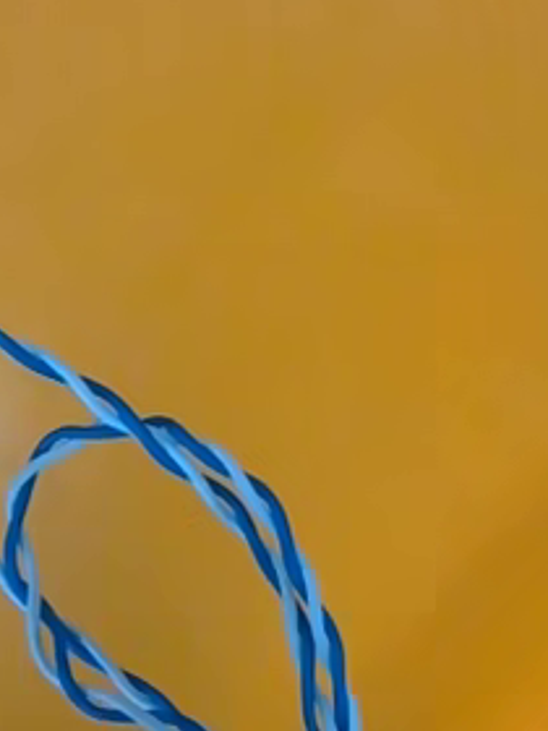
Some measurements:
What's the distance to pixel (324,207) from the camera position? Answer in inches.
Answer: around 7.2in
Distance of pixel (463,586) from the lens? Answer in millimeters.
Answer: around 204mm
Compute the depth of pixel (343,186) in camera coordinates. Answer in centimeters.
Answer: around 18.2cm
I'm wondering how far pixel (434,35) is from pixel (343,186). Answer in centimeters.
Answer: around 2.8cm
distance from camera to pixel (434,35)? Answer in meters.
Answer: around 0.174m
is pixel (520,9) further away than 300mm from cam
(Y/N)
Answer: N
